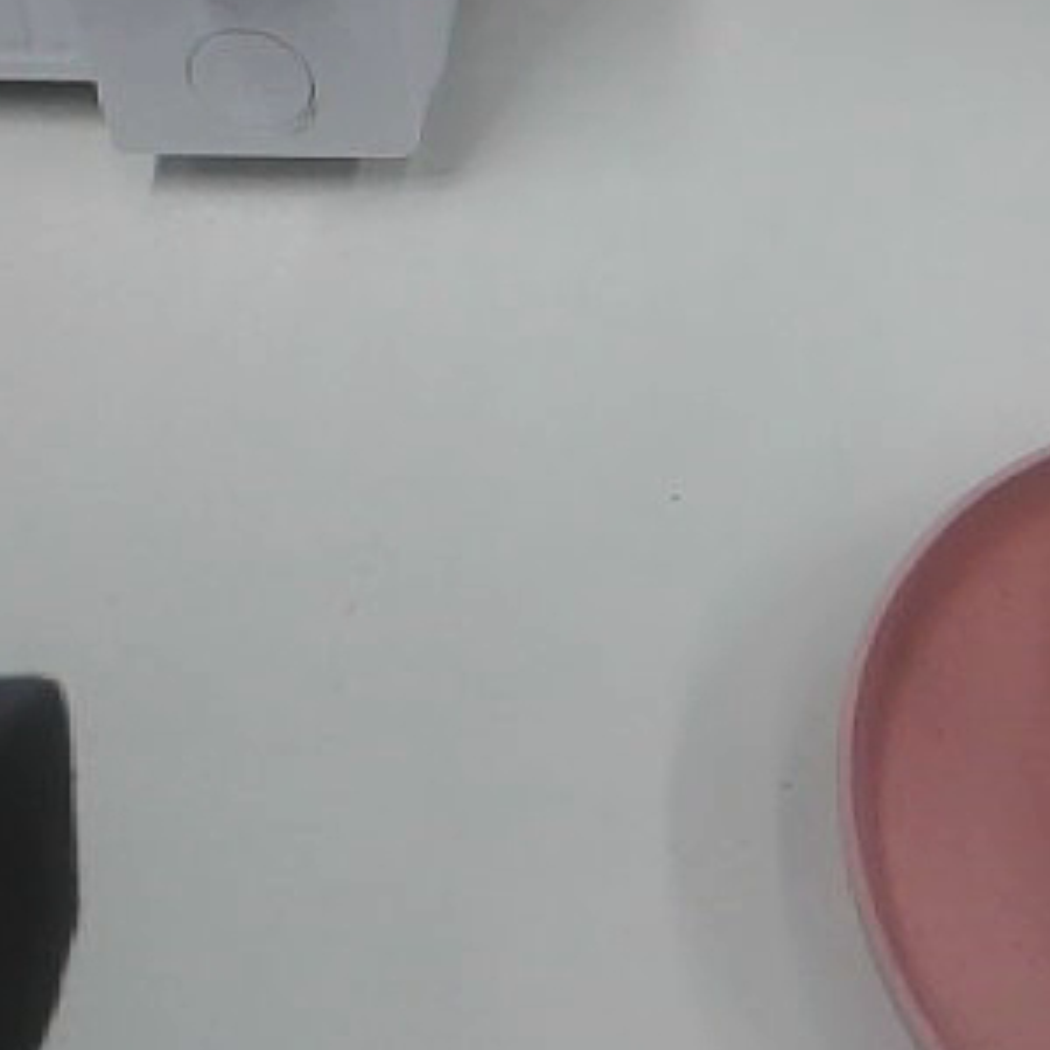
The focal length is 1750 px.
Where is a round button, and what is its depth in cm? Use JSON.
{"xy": [246, 71], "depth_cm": 50.3}
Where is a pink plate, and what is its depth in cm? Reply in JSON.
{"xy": [999, 785], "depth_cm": 38.1}
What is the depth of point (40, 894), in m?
0.112
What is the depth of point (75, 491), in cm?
45.2
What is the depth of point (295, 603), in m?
0.428
